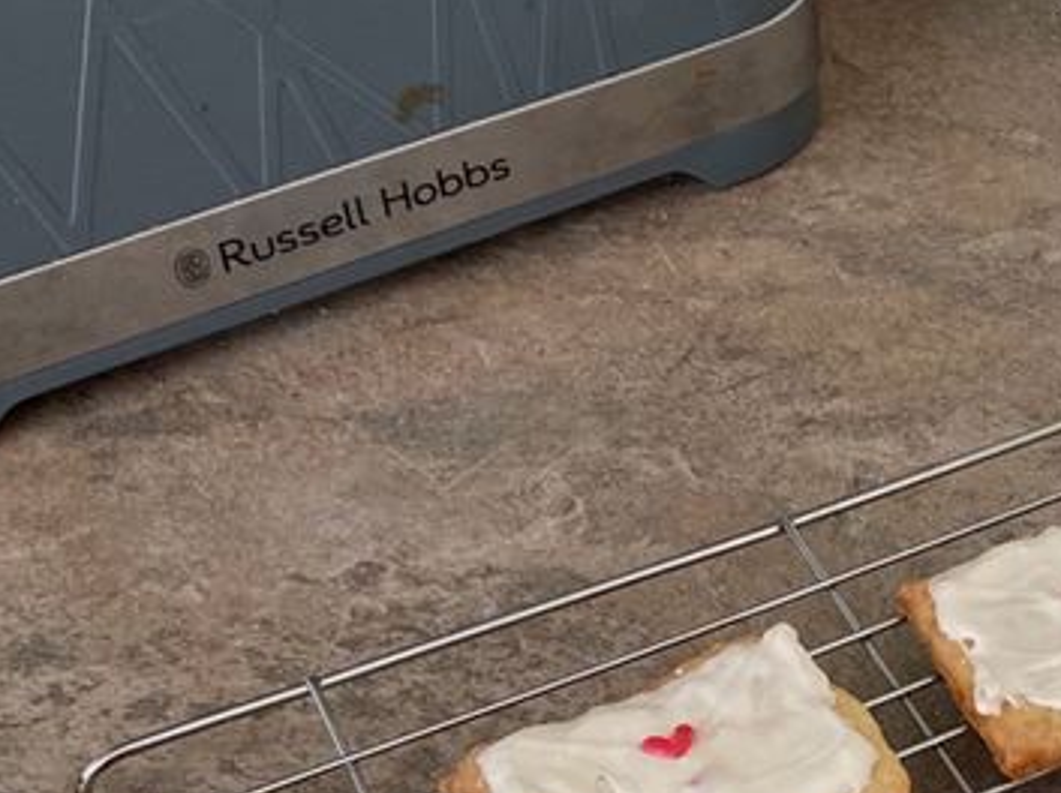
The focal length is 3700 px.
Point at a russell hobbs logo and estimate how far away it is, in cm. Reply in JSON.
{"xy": [347, 220], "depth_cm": 68.2}
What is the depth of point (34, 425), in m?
0.686
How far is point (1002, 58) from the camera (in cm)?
78.0
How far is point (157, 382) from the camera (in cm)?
69.7
